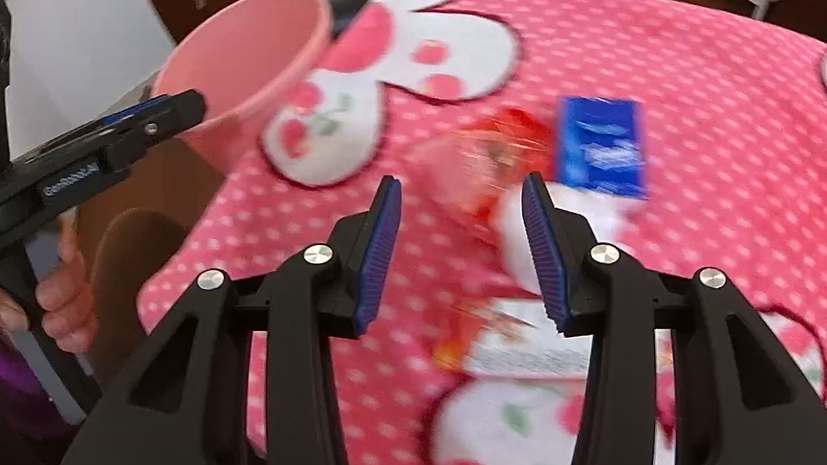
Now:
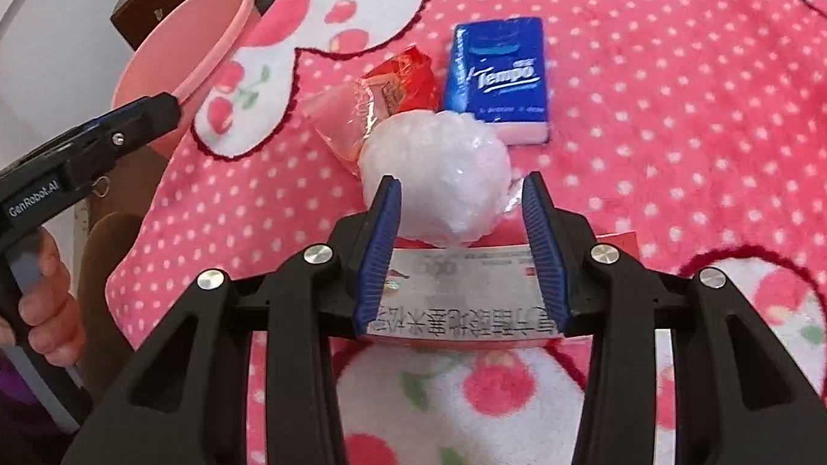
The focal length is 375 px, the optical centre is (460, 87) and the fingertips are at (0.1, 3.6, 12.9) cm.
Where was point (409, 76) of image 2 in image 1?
[519, 139]
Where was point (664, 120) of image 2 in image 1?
[722, 201]
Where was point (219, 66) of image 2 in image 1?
[291, 84]
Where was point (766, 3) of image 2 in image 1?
[805, 105]
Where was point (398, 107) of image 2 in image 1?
[509, 167]
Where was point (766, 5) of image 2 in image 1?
[805, 106]
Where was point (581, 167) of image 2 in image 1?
[659, 236]
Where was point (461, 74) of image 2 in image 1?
[571, 146]
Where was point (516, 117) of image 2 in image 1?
[620, 192]
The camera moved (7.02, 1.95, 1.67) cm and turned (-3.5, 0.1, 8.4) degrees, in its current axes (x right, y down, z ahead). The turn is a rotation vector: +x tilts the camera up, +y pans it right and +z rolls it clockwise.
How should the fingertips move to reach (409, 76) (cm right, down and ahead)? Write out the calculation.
Same point in image 1: (519, 139)
Lens distortion: small
With the camera's turn undone = (519, 139) rotated by (3.5, -0.1, -8.4) degrees = (523, 107)
Parallax in x = 523 - 409 = 114 px
Pixels from centre = 523 - 460 = 63 px
Depth = (focal length × move right - pixels from centre × move ahead) / parallax = (375 × 7.02 - 63 × 1.67) / 114 = (2632.5 - 105.21) / 114 = 2527.29 / 114 = 22.2 cm
Right of the camera = (x - centre x) × depth / focal length = (409 - 460) × 22.2 / 375 = -3.0 cm
Down from the camera = (y - centre y) × depth / focal length = (76 - 87) × 22.2 / 375 = -0.7 cm
From the fingertips = (right, down, depth) - fingertips = (-3.0, -0.7, 22.2) - (0.1, 3.6, 12.9) = (-3.1, -4.3, 9.3) cm
Between the fingers? no
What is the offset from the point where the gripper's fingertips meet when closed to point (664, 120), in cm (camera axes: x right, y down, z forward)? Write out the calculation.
Same point in image 1: (722, 201)
Lens distortion: too large to triangulate
Depth ≈ 18.2 cm
Right of the camera ≈ 11.1 cm
Down from the camera ≈ 1.8 cm
From the fingertips = (right, down, depth) - fingertips = (11.1, 1.8, 18.2) - (0.1, 3.6, 12.9) = (11.0, -1.8, 5.3) cm
Between the fingers? no
